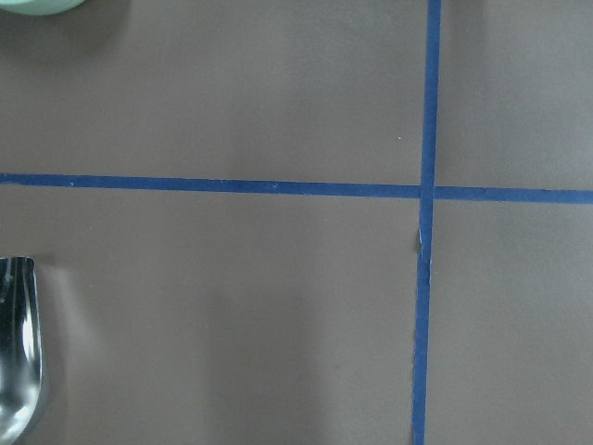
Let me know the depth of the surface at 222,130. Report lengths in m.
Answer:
0.346 meters, roughly.
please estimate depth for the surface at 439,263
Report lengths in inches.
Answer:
Around 13.0 inches.
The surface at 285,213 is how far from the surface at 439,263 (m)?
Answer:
I'd say 0.125 meters.
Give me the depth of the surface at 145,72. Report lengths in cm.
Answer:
The camera is 35.3 centimeters from the surface at 145,72.
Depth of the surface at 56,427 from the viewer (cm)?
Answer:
35.5 centimeters from the camera.
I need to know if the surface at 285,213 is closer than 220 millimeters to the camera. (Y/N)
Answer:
N.
